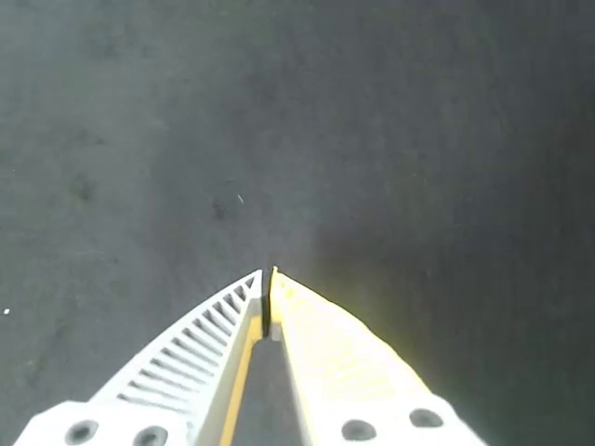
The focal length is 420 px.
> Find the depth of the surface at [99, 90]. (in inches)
Approximately 7.4 inches
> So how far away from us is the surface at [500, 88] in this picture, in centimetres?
Approximately 15.0 centimetres
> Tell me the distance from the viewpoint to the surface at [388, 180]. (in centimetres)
Approximately 15.3 centimetres
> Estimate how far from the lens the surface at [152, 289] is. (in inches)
Approximately 6.4 inches
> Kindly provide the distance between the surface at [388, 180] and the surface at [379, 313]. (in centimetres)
Approximately 4.7 centimetres
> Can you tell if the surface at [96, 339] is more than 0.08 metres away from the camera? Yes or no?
Yes
